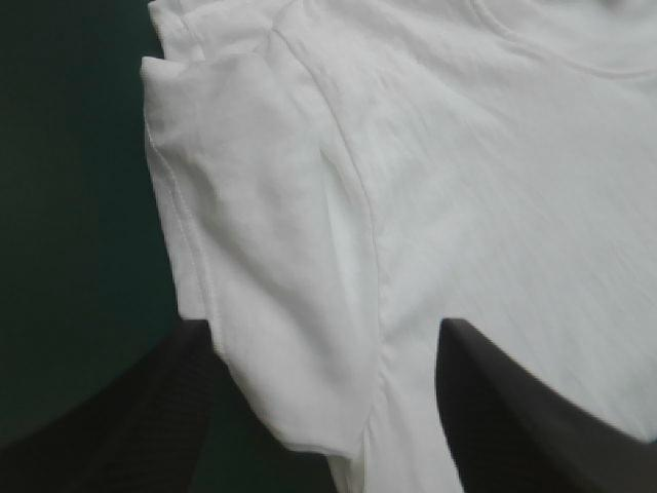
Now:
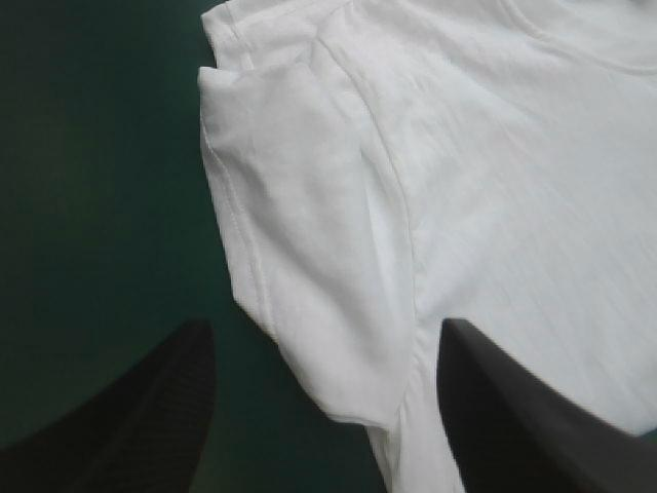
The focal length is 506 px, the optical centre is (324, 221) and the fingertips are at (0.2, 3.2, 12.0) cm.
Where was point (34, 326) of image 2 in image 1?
out of view
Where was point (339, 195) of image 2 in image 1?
[296, 198]
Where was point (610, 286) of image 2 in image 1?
[586, 297]
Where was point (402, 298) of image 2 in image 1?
[366, 311]
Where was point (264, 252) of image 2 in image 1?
[214, 262]
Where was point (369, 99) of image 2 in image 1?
[329, 95]
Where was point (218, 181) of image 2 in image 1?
[163, 183]
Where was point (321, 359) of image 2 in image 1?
[276, 381]
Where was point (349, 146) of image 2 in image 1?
[308, 145]
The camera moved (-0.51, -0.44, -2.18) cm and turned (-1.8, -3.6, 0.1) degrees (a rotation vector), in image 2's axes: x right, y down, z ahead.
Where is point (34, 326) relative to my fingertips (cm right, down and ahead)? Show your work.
Match in image 1: out of view, so can't triangulate
Depth by eye ≈ 25.7 cm
Right of the camera ≈ -14.5 cm
Down from the camera ≈ 5.3 cm
From the fingertips = (right, down, depth) − fingertips = (-14.5, 5.3, 25.7) − (0.2, 3.2, 12.0) = (-14.7, 2.1, 13.7) cm
Between the fingers? no
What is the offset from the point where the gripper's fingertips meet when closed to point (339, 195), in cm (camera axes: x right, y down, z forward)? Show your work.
Match in image 1: (296, 198)
Lens distortion: small
Corrected for the turn = (296, 198) rotated by (1.8, 3.6, -0.1) degrees = (328, 182)
Disparity in y = 182 − 195 = -13 px
Pixels from centre = 182 − 221 = -39 px
Depth = (focal length × move down − pixels from centre × move ahead) / disparity = (506 × (-0.44) − (-39) × (-2.18)) / (-13) = (-222.64 − 85.02) / (-13) = -307.66 / (-13) = 23.7 cm
Right of the camera = (x − centre x) × depth / focal length = (339 − 324) × 23.7 / 506 = 0.7 cm
Down from the camera = (y − centre y) × depth / focal length = (195 − 221) × 23.7 / 506 = -1.2 cm
From the fingertips = (right, down, depth) − fingertips = (0.7, -1.2, 23.7) − (0.2, 3.2, 12.0) = (0.5, -4.4, 11.7) cm
Between the fingers? no
